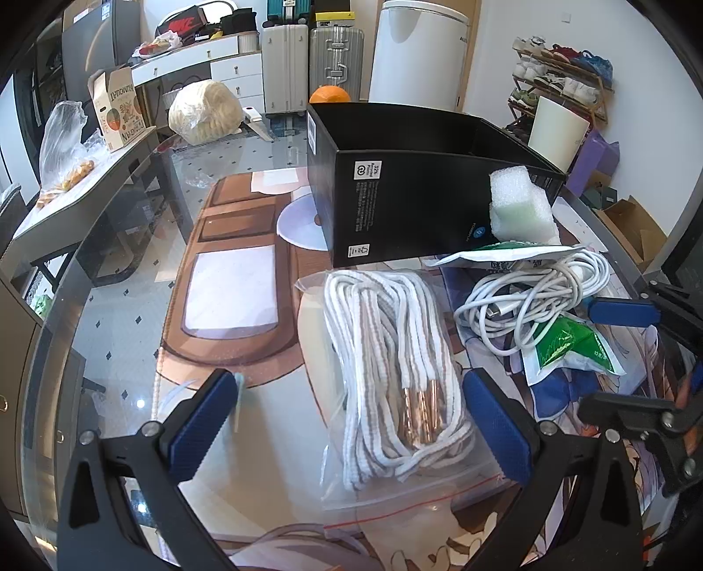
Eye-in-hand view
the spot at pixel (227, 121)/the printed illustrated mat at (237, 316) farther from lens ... The spot at pixel (227, 121).
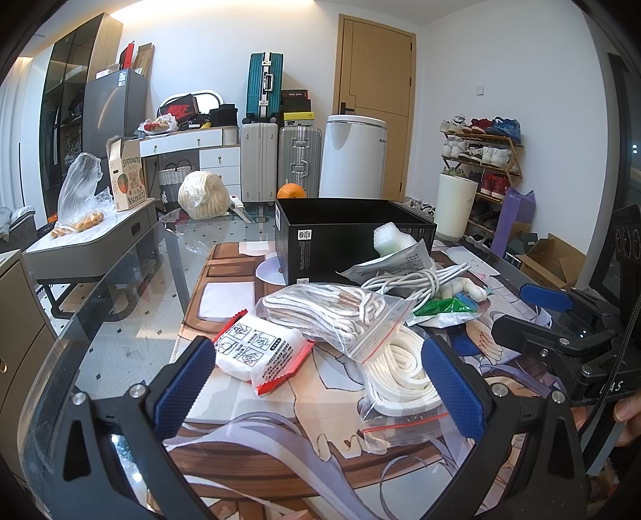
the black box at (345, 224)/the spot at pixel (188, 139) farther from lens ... The spot at pixel (188, 139).
